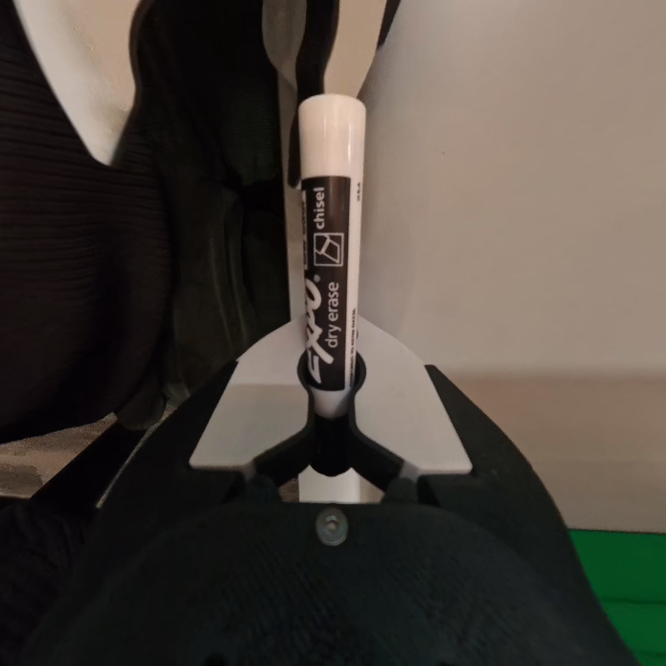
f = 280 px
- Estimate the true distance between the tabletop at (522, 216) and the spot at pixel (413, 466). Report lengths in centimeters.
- That's roughly 16 centimeters.
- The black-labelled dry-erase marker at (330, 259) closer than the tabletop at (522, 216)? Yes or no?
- yes
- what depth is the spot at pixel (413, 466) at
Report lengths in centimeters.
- The depth is 6 centimeters.
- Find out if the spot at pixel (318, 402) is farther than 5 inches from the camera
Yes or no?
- no
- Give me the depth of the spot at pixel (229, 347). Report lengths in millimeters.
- Estimated at 258 millimeters.
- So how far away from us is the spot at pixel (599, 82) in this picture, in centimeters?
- That's 13 centimeters.
